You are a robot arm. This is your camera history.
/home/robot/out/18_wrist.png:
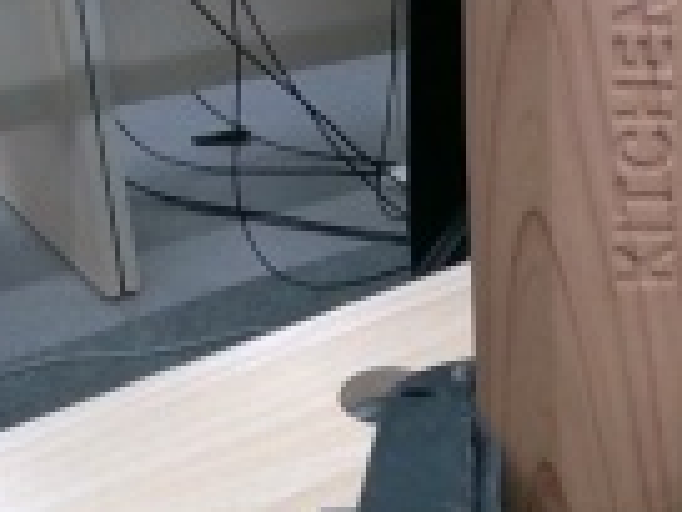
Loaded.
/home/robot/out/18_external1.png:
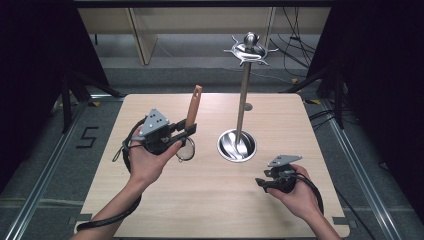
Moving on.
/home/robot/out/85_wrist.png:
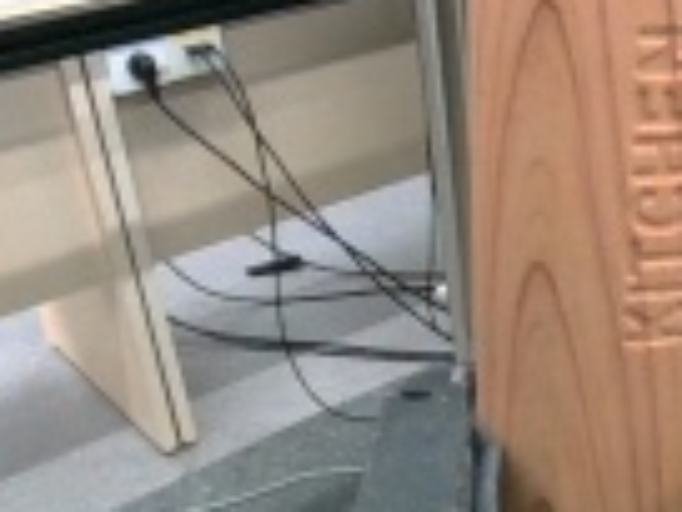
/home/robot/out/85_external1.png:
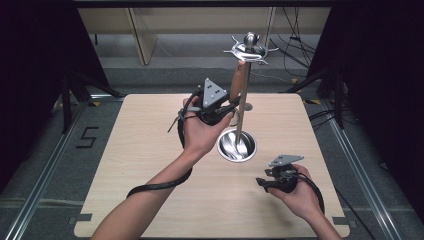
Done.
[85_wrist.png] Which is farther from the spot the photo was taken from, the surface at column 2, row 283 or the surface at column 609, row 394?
surface at column 2, row 283

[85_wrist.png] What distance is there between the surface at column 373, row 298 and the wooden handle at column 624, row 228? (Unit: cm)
213.8

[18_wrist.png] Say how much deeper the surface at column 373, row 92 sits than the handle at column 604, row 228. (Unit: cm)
222.7

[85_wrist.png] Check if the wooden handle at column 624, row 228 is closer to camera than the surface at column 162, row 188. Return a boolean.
true

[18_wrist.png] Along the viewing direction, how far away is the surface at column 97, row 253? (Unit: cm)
187.4

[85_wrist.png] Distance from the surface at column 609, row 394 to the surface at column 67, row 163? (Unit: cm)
157.0

